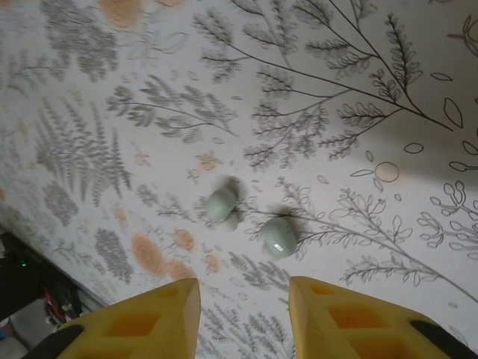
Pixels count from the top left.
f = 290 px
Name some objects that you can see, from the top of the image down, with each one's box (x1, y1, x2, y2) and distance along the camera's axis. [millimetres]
green egg-shaped object: [205, 188, 237, 222], 163 mm
green egg-shaped object: [261, 217, 297, 258], 148 mm
black electronic device: [0, 233, 81, 322], 401 mm

